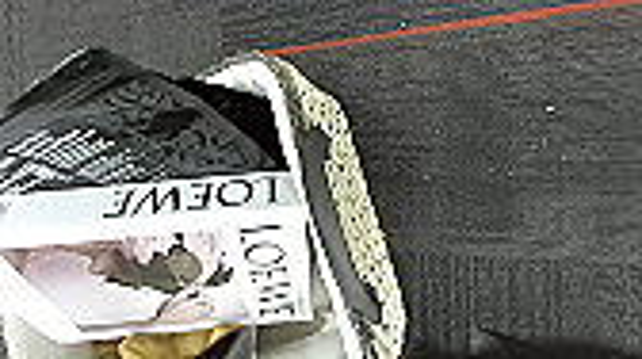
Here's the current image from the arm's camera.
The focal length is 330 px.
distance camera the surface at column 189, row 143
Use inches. 9.6 inches or so.
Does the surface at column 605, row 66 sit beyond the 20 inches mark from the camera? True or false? false
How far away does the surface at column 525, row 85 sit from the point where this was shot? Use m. The camera is 0.341 meters from the surface at column 525, row 85.
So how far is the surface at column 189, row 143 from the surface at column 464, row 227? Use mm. Roughly 291 millimeters.
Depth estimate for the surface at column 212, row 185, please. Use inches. About 10.3 inches from the camera.
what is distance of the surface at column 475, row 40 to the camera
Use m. 0.357 meters.
